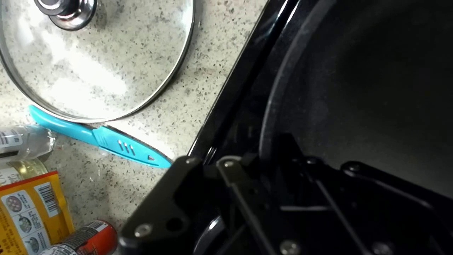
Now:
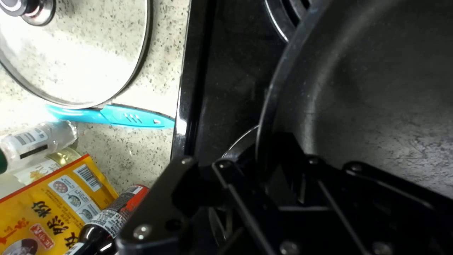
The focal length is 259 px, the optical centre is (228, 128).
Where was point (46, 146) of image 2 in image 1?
[16, 152]
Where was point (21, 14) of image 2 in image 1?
[54, 14]
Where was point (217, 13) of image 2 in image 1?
[257, 78]
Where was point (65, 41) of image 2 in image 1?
[82, 51]
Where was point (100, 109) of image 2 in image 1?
[93, 128]
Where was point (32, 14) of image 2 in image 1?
[63, 17]
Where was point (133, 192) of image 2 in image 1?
[97, 228]
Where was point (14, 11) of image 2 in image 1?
[48, 9]
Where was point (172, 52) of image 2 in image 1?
[192, 96]
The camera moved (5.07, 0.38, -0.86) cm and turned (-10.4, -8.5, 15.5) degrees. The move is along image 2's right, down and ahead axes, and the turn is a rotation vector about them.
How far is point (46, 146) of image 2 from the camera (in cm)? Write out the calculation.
Same point in image 1: (16, 152)
Lens distortion: small
Corrected for the turn = (16, 152) rotated by (10.4, 8.5, -15.5) degrees = (82, 150)
Parallax in x = 82 − 46 = 36 px
Pixels from centre = 82 − 228 = -146 px
Depth = (focal length × move right − pixels from centre × move ahead) ÷ parallax = (259 × 5.07 − (-146) × (-0.86)) ÷ 36 = (1313.13 − 125.56) ÷ 36 = 1187.57 ÷ 36 = 33.0 cm
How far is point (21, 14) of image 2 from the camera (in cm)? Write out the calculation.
Same point in image 1: (54, 14)
Lens distortion: small
Corrected for the turn = (54, 14) rotated by (10.4, 8.5, -15.5) degrees = (65, 15)
Parallax in x = 65 − 21 = 44 px
Pixels from centre = 65 − 228 = -163 px
Depth = (focal length × move right − pixels from centre × move ahead) ÷ parallax = (259 × 5.07 − (-163) × (-0.86)) ÷ 44 = (1313.13 − 140.18) ÷ 44 = 1172.95 ÷ 44 = 26.7 cm
